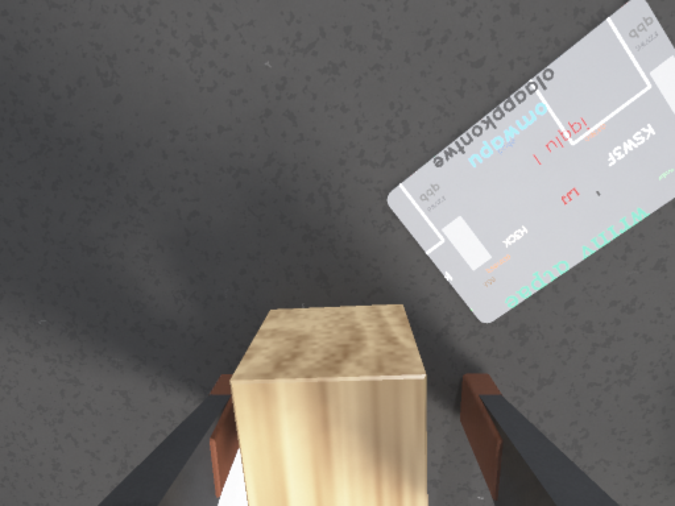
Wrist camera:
How far is the card near x=551, y=168 from where the picture was taken? No need to be exact. Say it as you would aloud.
Eleven centimetres.
Depth check: which is nearer the camera, the cube near x=332, y=409 or the spot at pixel x=311, y=216?
The cube near x=332, y=409.
The spot at pixel x=28, y=418 or the spot at pixel x=182, y=63: which one is nearer the camera?
The spot at pixel x=182, y=63.
Distance of the spot at pixel x=641, y=286 from the lens? No need to be exact. Say it as you would aloud.
Twelve centimetres.
How far back from the lens is the spot at pixel x=491, y=376? No need to be exact. Say it as you would aloud.
Thirteen centimetres.
In this image, which is closer: the spot at pixel x=592, y=440 or the spot at pixel x=36, y=20?
The spot at pixel x=36, y=20.
In three-dimensional space, how far apart are the cube near x=332, y=409 and the card near x=551, y=168? No need to be exact. Say it as you would aloud.
Nine centimetres.
